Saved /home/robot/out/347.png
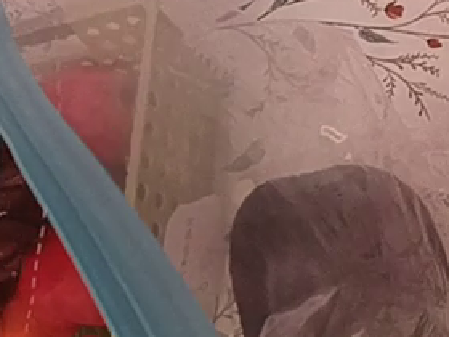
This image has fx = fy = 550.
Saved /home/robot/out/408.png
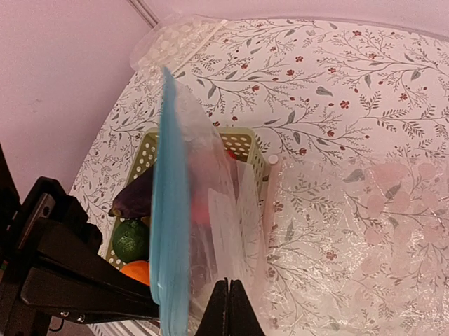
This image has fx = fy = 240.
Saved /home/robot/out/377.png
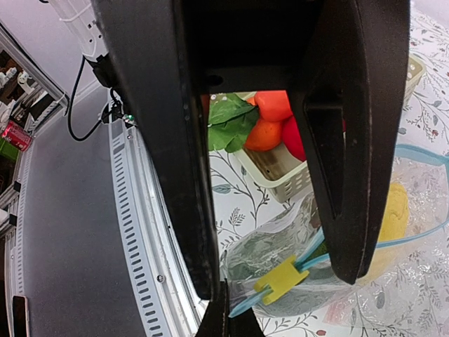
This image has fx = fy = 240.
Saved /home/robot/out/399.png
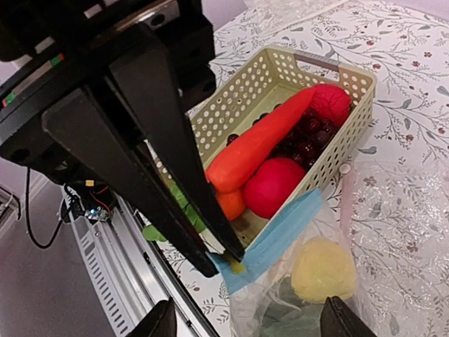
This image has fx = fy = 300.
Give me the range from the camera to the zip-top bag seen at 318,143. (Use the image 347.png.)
289 mm.
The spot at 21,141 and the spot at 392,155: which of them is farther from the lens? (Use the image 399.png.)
The spot at 392,155.
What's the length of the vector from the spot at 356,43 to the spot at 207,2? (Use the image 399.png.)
433 mm.
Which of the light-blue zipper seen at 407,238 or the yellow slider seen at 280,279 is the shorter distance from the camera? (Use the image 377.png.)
The yellow slider.
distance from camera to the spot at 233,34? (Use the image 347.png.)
335 mm.
